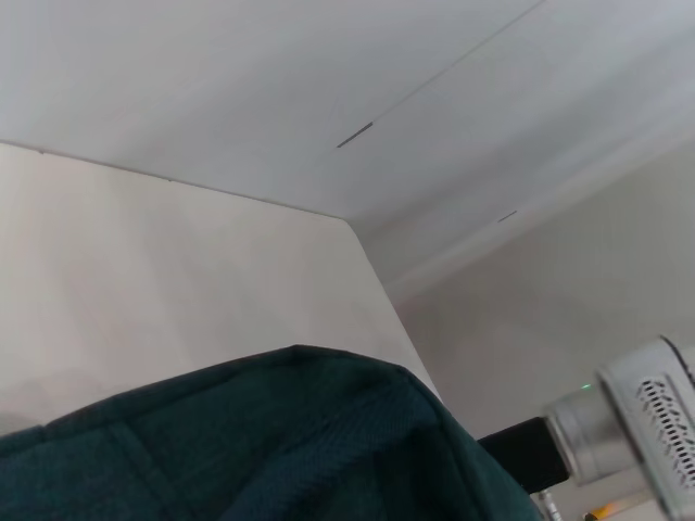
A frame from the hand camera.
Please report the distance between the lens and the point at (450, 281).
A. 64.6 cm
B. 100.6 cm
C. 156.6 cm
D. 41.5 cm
C
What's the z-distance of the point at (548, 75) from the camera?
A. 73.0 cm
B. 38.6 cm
A
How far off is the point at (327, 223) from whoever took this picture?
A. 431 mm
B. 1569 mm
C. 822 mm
C
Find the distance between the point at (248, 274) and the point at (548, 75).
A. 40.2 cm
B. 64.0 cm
A
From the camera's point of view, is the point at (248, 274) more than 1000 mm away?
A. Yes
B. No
B
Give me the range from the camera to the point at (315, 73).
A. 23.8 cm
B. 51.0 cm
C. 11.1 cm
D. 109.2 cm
B
